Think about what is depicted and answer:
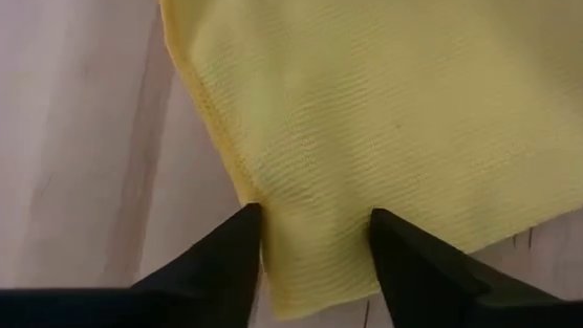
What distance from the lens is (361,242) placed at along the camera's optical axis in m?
0.10

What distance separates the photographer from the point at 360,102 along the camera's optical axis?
10.7 centimetres

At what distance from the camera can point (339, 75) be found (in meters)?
0.11

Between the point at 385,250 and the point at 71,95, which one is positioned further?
the point at 71,95

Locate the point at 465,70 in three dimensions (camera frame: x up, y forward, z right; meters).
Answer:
(0.030, 0.108, 0.055)

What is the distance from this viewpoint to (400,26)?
110 mm

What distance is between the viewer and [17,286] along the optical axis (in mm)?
117

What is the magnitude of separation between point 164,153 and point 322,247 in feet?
0.21

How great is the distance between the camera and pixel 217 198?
0.379 ft

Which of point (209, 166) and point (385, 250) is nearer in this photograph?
point (385, 250)

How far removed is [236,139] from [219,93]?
16mm

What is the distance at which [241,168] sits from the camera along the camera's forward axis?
4.17 inches

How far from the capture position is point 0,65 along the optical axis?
0.12m

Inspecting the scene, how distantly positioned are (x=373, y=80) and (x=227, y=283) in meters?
0.08

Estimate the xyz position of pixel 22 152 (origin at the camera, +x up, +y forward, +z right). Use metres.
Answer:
(0.004, 0.121, -0.098)

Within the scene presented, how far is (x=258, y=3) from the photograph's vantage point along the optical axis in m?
0.11

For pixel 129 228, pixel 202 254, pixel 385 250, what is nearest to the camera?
pixel 202 254

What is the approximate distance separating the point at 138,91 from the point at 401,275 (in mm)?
104

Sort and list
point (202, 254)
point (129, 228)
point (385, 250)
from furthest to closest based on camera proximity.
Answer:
point (129, 228) > point (385, 250) > point (202, 254)

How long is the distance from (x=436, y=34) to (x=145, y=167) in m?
0.11

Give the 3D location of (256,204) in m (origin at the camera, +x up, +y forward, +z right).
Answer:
(-0.012, 0.103, -0.011)

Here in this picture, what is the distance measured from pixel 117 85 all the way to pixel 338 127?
8.0cm

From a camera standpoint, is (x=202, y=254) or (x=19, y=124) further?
(x=19, y=124)
